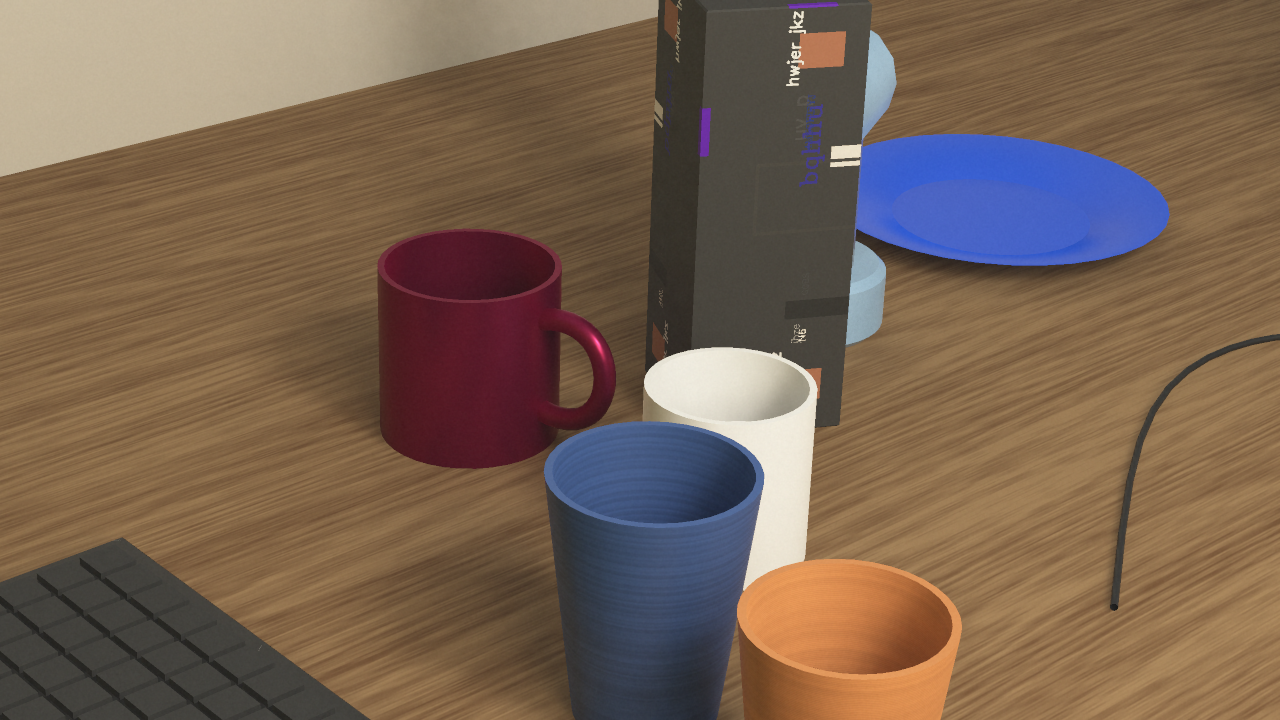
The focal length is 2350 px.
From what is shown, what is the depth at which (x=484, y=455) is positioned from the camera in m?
1.040

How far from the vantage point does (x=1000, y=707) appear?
34.94 inches

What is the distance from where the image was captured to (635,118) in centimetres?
145.2

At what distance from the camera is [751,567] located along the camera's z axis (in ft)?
3.127

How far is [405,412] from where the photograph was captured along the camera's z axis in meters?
1.040

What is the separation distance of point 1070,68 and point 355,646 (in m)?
0.823

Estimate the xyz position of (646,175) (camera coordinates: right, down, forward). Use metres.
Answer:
(0.004, -0.107, 1.366)

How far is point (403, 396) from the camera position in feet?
3.404

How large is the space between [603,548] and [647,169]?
1.940 ft

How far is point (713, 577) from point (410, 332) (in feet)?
0.826

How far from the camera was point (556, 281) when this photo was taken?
3.389 feet

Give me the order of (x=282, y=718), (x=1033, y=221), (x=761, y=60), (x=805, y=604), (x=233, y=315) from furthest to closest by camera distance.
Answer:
1. (x=1033, y=221)
2. (x=233, y=315)
3. (x=761, y=60)
4. (x=282, y=718)
5. (x=805, y=604)

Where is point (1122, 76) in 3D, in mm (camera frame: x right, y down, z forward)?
(319, -187, 1553)

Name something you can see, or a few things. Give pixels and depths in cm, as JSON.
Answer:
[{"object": "plate", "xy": [1004, 200], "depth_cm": 133.8}, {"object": "cup", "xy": [650, 576], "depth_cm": 81.2}]

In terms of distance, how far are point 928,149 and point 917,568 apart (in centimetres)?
46.0

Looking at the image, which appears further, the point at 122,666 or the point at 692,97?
the point at 692,97

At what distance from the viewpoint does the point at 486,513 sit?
3.303 feet

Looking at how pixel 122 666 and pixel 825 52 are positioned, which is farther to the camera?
pixel 825 52
